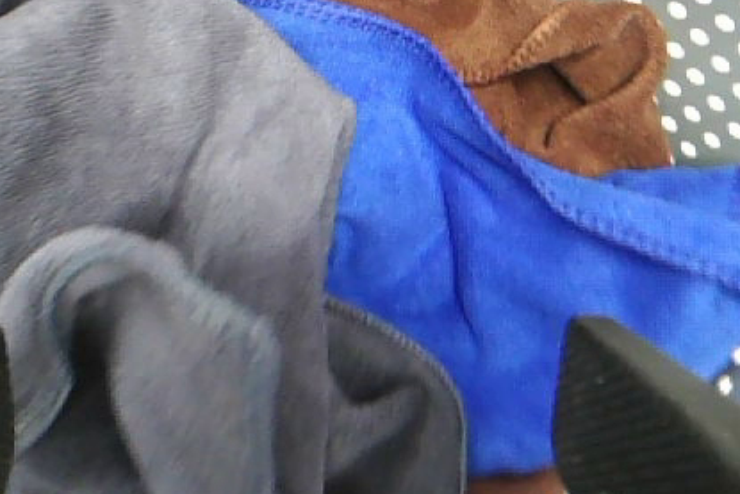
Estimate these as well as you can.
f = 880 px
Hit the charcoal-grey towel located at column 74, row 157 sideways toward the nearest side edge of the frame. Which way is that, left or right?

left

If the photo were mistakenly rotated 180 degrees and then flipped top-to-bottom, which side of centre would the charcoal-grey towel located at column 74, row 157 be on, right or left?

right

